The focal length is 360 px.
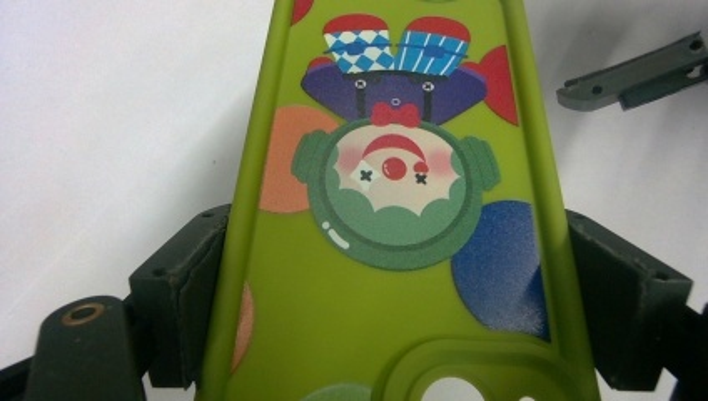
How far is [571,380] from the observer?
62mm

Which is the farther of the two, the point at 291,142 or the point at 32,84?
the point at 32,84

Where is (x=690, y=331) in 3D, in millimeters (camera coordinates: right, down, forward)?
(50, 20, 54)

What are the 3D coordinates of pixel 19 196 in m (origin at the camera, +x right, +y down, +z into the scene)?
(-0.153, -0.002, 0.164)

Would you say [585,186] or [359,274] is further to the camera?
[585,186]

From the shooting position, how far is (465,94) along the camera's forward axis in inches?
3.41

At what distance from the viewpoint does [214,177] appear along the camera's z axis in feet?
0.565

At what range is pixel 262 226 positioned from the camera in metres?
0.075

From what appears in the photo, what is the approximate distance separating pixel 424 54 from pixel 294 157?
0.043 m

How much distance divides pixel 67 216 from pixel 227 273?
14.0 centimetres

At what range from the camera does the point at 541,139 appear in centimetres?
8.0

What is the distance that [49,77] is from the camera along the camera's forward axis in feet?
0.610

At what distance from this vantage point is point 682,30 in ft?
0.721

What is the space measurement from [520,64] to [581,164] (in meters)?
0.125

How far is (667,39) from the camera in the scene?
0.217 metres

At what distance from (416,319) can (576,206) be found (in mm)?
150

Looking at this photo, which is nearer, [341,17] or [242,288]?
[242,288]
